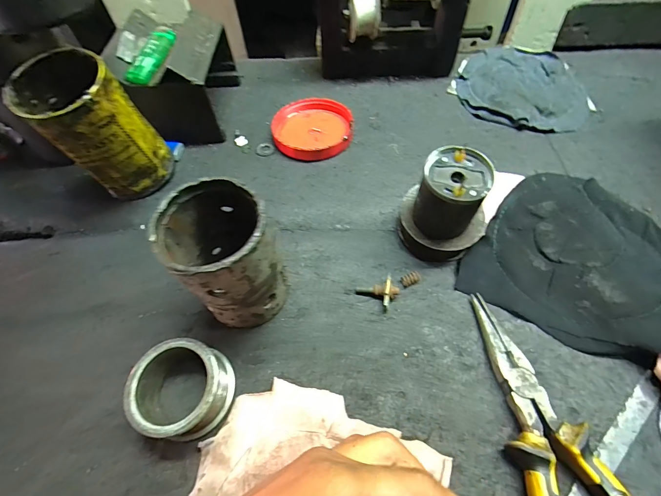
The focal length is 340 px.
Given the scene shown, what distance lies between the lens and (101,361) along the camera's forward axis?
272mm

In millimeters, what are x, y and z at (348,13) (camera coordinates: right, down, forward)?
(20, -264, 384)

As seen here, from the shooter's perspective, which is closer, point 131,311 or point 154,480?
point 154,480

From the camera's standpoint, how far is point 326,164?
370 mm

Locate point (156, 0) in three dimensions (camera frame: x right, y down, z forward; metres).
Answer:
(-0.271, -0.387, 0.533)

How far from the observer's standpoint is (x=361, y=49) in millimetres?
418

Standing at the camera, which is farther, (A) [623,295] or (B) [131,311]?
(B) [131,311]

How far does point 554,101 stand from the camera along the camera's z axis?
404mm

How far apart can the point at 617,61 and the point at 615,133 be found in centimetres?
16.8

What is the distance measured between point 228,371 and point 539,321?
239 millimetres

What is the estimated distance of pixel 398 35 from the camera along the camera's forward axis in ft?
1.337

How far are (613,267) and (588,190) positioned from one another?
0.309 feet

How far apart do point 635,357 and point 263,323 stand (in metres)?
0.271

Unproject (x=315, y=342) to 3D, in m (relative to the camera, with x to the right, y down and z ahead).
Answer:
(-0.012, 0.074, 0.268)

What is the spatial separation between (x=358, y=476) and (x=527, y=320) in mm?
183

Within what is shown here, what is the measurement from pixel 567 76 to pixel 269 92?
37.2 cm

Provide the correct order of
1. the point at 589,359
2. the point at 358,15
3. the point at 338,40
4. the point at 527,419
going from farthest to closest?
the point at 338,40
the point at 358,15
the point at 589,359
the point at 527,419

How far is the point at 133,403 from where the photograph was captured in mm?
222

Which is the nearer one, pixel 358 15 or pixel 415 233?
pixel 415 233

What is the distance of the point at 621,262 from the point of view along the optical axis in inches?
10.69

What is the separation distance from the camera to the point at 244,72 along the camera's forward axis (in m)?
0.463

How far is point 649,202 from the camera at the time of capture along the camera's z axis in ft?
1.067

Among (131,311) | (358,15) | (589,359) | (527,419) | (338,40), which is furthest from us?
(338,40)
